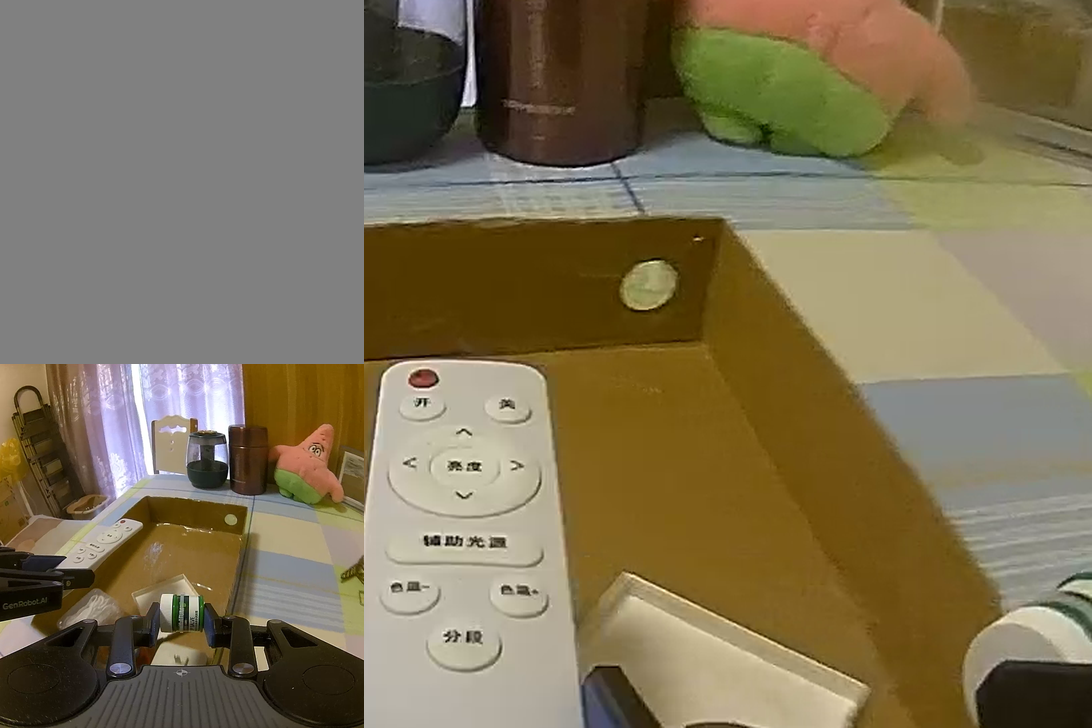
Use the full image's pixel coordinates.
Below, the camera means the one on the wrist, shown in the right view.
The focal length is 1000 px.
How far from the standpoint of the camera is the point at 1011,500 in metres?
0.397

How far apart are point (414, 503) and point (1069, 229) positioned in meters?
0.554

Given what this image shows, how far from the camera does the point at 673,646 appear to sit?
30.5cm

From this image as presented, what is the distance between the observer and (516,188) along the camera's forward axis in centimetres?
56.3

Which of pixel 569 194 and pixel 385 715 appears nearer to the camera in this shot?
pixel 385 715

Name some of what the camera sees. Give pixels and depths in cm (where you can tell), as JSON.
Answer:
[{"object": "cardboard box", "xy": [467, 263], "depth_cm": 39.3}, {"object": "white remote control", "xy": [466, 611], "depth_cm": 15.4}, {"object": "brown flask", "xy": [560, 3], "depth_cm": 55.0}, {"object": "table", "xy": [961, 290], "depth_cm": 53.9}, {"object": "white shallow lid", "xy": [734, 664], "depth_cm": 30.4}, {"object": "dark glass jar", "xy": [365, 22]}]

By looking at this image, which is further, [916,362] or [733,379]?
[916,362]

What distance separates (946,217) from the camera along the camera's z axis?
0.613 meters

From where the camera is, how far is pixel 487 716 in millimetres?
137

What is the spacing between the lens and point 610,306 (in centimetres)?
42.9

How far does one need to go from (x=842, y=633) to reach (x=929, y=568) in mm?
46

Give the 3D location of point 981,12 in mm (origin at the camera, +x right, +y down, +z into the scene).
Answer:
(202, -261, 709)

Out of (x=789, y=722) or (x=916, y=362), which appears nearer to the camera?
(x=789, y=722)

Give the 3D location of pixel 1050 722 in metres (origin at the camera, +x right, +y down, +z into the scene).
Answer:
(0.062, 0.063, 0.169)

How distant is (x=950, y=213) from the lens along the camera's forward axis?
2.030 ft

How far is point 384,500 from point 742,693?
0.158 m

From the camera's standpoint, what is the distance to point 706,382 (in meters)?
0.429

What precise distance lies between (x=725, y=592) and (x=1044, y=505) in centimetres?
15.0
